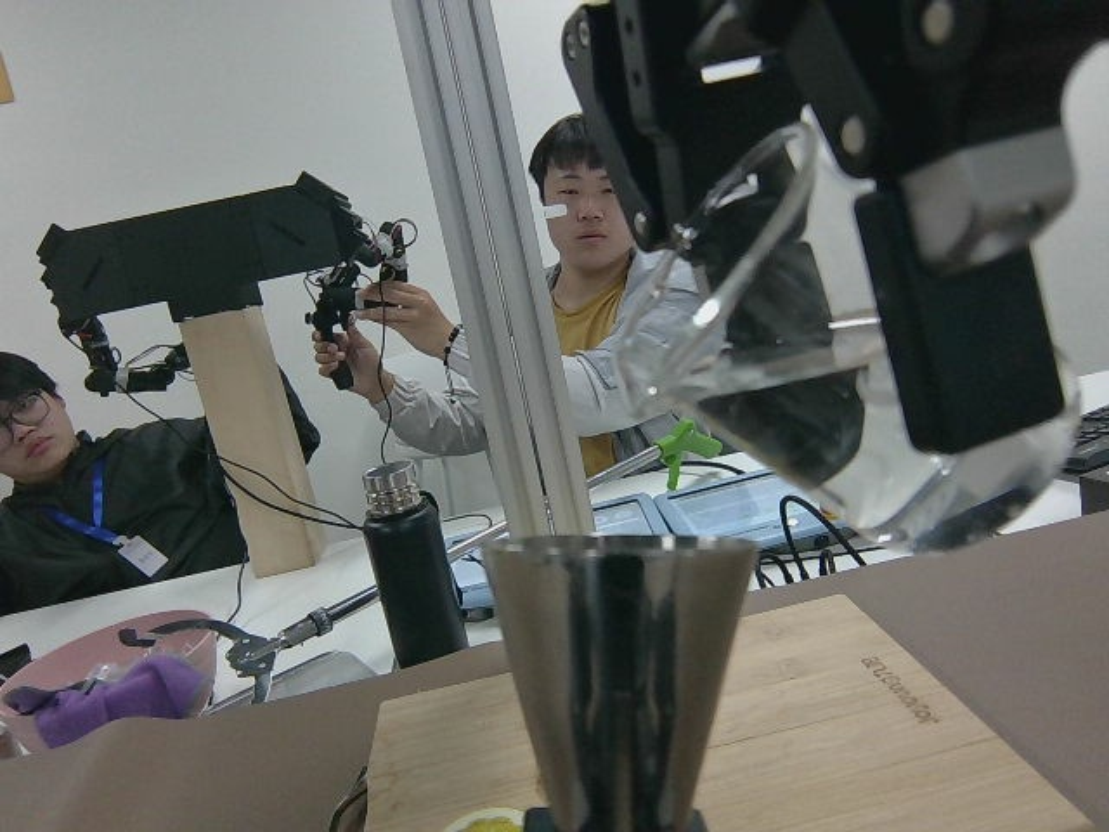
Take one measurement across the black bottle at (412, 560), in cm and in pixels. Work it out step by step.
Physical size ≈ 6.6 cm
Opposite edges: (375, 570), (445, 553)
Size in the image = √((445 − 375)² + (570 − 553)²) = 72 px
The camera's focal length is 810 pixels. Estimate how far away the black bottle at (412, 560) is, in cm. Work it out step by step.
Distance = focal length × physical size ÷ size in the image = 810 × 6.6 ÷ 72 = 74.2 cm
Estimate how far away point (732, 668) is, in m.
0.501
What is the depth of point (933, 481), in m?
0.141
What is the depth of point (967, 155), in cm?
10.8
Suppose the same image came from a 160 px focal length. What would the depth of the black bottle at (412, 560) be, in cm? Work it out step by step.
Distance = focal length × physical size ÷ size in the image = 160 × 6.6 ÷ 72 = 14.7 cm
